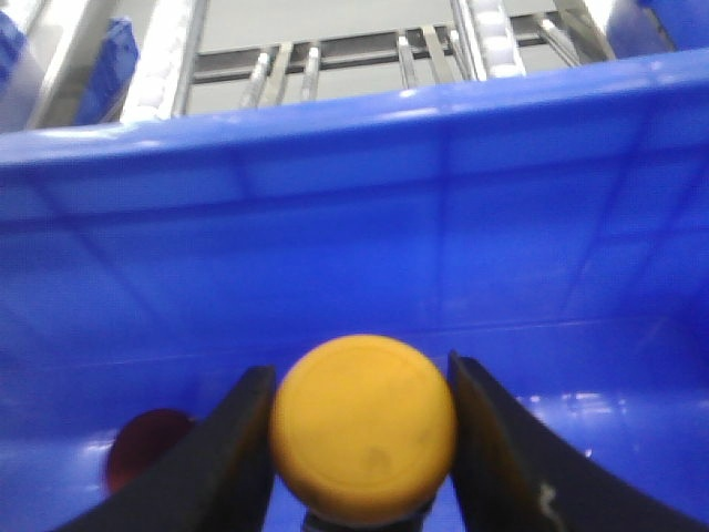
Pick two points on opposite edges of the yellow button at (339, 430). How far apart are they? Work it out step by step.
Actual span ≈ 3.5 cm
Opposite edges: (270, 430), (455, 430)
Apparent span = 455 - 270 = 185 px
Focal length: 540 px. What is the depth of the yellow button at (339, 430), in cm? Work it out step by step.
Distance = focal length * actual span / apparent span = 540 * 3.5 / 185 = 10.2 cm
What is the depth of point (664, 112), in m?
0.18
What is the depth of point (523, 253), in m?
0.23
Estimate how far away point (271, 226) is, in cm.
21.1
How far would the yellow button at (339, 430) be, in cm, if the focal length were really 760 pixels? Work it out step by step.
Distance = focal length * actual span / apparent span = 760 * 3.5 / 185 = 14.4 cm
